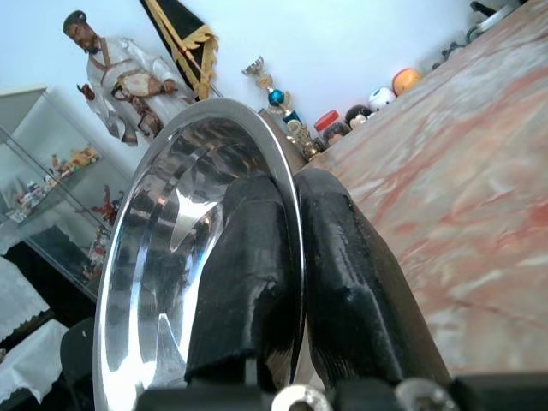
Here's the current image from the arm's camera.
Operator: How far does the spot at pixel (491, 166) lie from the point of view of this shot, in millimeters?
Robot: 347
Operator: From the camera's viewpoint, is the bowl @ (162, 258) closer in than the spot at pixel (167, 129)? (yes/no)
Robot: No.
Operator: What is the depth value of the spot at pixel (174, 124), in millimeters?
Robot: 155
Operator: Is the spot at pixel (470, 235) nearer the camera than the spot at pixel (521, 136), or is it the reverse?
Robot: spot at pixel (470, 235)
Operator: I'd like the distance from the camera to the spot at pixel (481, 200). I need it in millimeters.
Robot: 318
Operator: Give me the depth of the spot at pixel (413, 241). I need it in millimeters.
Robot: 344
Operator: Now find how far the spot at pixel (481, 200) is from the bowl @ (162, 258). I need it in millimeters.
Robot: 286
